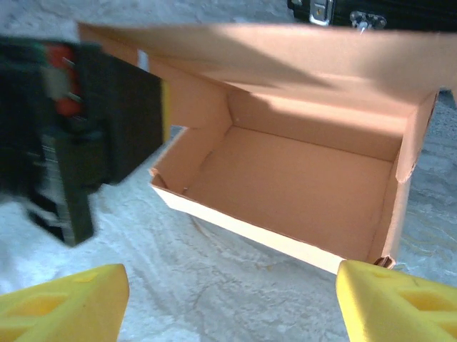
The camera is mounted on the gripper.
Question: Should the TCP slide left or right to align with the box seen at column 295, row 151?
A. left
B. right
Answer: B

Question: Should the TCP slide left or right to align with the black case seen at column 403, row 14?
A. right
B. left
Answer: A

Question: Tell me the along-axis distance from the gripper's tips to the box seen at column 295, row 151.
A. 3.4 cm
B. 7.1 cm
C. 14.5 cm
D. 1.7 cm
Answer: C

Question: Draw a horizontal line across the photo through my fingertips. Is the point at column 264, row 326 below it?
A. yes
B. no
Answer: A

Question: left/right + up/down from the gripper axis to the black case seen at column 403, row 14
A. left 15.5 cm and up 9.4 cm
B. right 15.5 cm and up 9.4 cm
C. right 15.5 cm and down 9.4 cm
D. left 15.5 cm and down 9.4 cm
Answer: B

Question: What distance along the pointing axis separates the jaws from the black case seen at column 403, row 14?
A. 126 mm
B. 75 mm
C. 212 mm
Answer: C

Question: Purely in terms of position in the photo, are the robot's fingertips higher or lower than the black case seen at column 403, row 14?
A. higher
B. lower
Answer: B

